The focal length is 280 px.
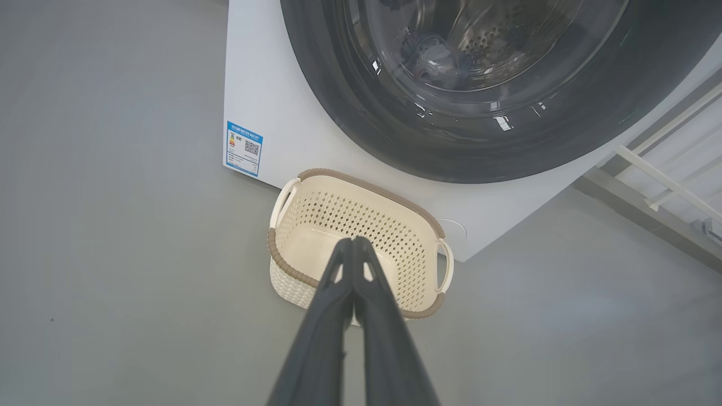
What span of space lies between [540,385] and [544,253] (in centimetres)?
42.1

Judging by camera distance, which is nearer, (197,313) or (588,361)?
(197,313)

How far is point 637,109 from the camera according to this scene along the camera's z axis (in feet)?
1.020

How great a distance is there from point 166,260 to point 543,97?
23.18 inches

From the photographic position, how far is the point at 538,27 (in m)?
0.334

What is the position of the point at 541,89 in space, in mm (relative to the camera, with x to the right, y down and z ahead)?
(245, -147, 366)

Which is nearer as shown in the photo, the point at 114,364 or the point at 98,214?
the point at 114,364

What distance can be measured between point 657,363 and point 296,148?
1.113 m

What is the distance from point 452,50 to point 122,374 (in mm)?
586

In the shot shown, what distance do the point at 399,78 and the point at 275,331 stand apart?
0.415 meters

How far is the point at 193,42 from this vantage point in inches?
31.67

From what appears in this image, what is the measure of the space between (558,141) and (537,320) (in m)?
0.488

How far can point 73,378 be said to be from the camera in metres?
0.292

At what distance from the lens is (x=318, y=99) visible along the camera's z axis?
1.268 feet

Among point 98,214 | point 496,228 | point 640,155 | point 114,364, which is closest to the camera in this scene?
point 114,364

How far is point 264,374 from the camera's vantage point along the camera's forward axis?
37.3 centimetres

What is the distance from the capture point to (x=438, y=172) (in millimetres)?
423

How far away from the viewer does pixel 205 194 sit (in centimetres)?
51.3

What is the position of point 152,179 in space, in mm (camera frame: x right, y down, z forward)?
(-376, -35, 489)

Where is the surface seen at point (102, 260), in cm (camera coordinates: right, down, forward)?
(-36.9, 8.9, 38.1)

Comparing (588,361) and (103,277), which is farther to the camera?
(588,361)

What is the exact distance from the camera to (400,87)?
0.389m

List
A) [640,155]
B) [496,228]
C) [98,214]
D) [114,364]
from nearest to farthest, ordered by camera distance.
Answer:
[114,364], [98,214], [496,228], [640,155]
